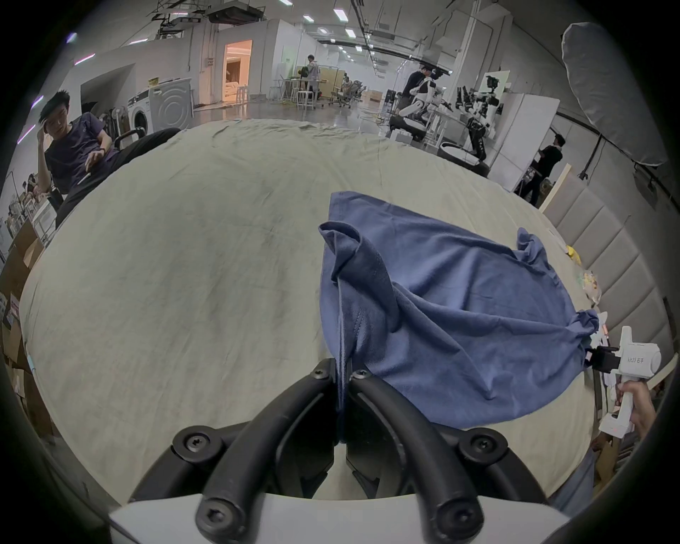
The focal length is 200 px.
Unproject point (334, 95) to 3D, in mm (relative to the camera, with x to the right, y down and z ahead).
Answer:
(-180, -5258, 4459)

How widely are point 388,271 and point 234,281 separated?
0.177 metres

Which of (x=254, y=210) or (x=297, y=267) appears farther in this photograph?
(x=254, y=210)

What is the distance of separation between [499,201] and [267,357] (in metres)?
0.866

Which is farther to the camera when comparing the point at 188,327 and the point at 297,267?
the point at 297,267

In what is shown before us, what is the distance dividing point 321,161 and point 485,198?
547 mm

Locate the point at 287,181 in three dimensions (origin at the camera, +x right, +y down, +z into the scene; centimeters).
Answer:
(-9.8, -16.9, 33.9)

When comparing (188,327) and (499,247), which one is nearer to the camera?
(188,327)

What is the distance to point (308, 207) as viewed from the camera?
295 mm

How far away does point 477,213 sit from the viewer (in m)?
0.433

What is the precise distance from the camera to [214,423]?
113 millimetres

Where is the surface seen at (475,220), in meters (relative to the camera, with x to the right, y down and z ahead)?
(0.323, -0.125, 0.402)

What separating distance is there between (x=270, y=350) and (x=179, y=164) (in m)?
0.525

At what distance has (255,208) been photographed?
27.6 cm

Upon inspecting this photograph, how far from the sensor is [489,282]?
26.4cm

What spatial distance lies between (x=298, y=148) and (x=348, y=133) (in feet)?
1.062

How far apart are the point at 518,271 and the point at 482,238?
0.105m

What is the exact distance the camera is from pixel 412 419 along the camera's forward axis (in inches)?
2.15

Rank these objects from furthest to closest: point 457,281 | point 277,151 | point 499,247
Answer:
point 277,151 > point 499,247 > point 457,281

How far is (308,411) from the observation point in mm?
65

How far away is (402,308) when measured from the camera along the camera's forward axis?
192 millimetres

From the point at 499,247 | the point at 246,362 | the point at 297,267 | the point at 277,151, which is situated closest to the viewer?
the point at 246,362

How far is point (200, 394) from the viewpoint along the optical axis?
12.4 cm
